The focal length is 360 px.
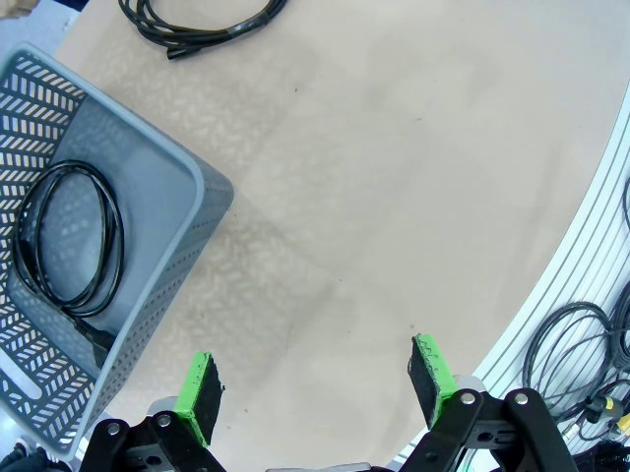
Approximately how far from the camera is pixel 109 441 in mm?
76

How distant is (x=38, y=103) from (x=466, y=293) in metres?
0.452

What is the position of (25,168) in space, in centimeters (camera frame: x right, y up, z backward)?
(-29.3, 7.3, -27.1)

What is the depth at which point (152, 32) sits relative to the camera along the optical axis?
0.884 feet

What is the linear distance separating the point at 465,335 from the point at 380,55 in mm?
291

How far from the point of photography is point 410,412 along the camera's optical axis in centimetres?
35.0

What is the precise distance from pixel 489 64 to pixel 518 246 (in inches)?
7.44

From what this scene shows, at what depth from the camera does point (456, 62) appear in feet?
0.985

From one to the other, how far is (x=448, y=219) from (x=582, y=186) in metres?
0.179

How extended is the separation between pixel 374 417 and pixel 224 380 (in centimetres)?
16.5

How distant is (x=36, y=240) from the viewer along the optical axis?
30.9 cm

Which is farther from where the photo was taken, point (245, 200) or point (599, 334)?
point (599, 334)

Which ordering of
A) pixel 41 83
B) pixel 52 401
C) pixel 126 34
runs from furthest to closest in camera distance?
1. pixel 126 34
2. pixel 52 401
3. pixel 41 83

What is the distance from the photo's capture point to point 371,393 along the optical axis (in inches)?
13.60

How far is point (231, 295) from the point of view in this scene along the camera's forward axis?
33.0 cm

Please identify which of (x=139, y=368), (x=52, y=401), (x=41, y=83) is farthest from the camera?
(x=139, y=368)

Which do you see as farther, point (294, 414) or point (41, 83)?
point (294, 414)

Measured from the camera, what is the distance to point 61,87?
25.5cm

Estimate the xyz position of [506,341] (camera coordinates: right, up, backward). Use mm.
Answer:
(309, -163, -498)

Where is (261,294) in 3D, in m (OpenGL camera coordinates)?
(-0.049, -0.051, -0.330)

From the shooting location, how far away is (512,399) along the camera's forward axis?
0.276ft

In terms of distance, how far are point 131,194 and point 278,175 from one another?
0.145m

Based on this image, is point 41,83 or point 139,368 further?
point 139,368
